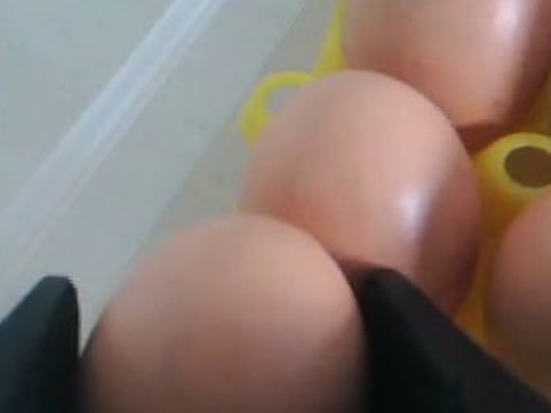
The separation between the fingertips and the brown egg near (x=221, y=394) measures 3 centimeters.
